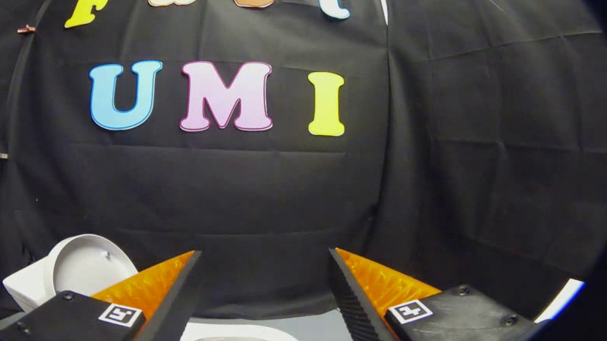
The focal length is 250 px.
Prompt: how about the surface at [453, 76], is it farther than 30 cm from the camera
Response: yes

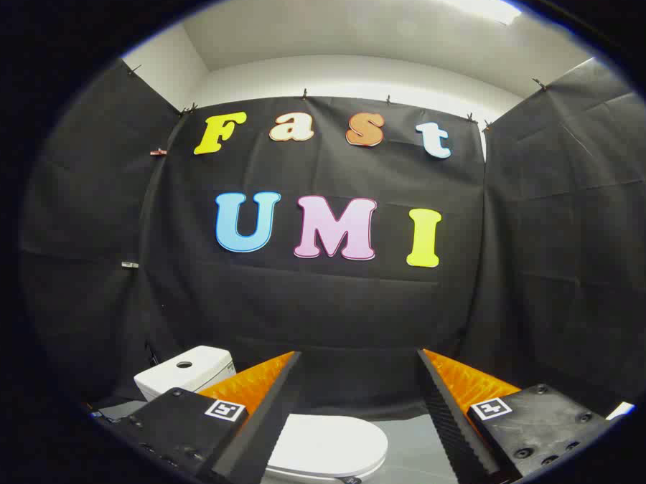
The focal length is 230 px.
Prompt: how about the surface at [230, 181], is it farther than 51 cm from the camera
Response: yes

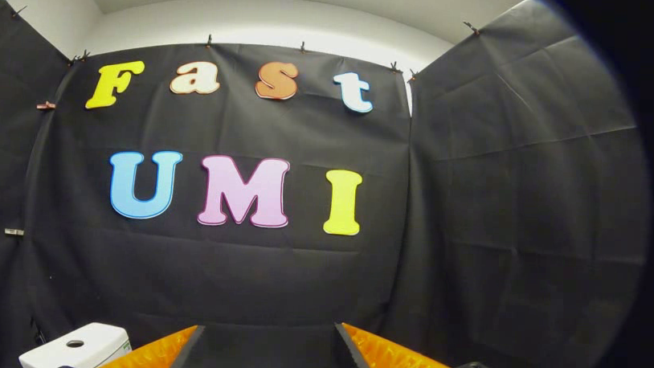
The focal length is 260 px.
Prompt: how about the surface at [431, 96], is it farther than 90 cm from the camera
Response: yes

